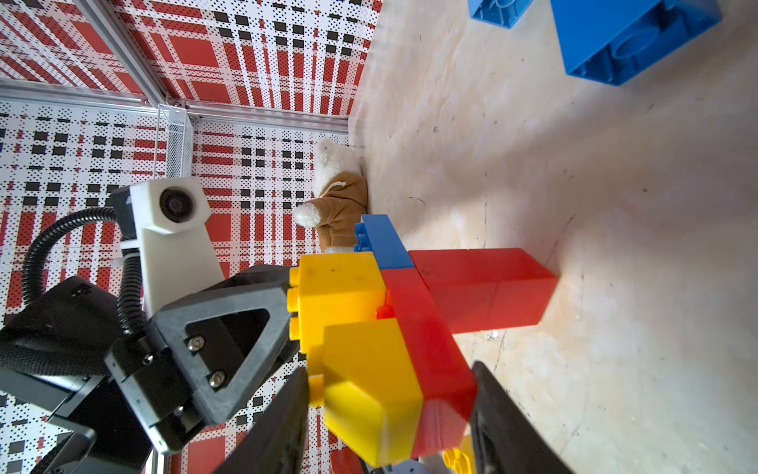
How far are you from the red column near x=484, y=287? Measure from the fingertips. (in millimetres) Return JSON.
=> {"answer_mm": 70}
